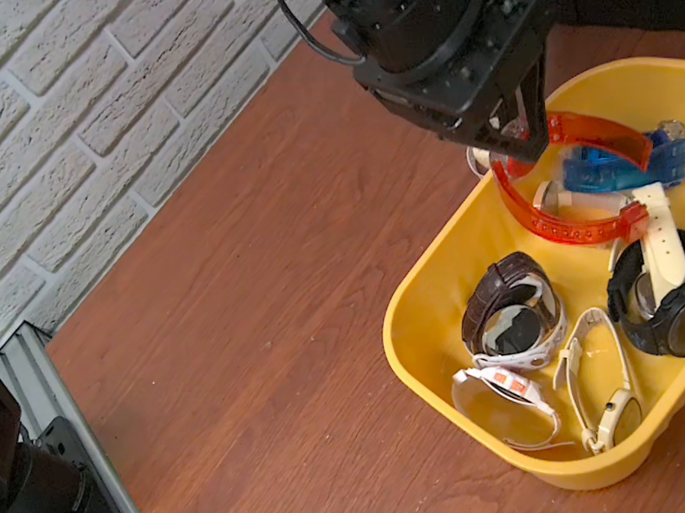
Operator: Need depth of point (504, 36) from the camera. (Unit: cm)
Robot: about 26.8 cm
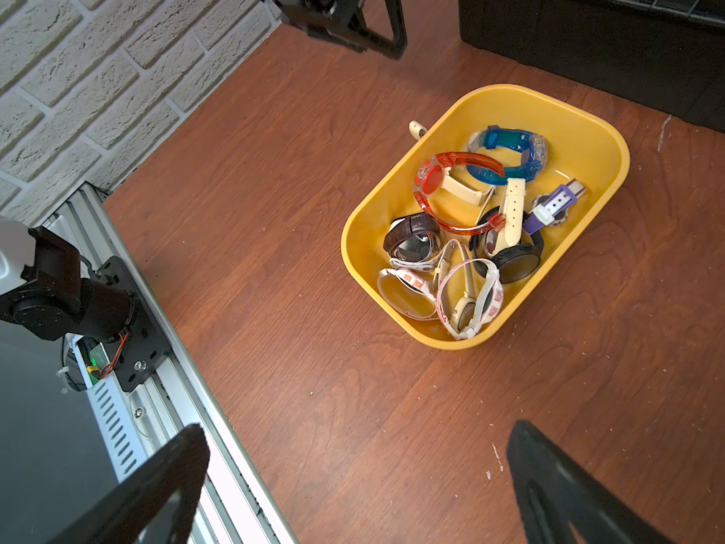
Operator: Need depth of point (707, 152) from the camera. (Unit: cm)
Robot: about 29.4 cm
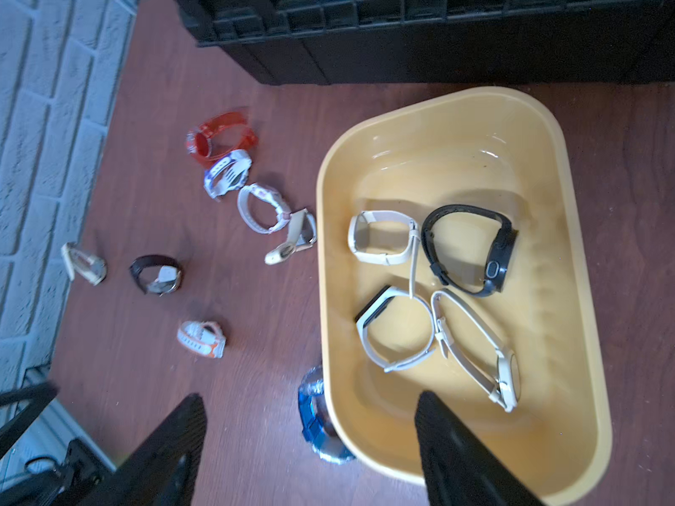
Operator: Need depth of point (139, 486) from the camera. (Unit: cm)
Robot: about 5.5 cm
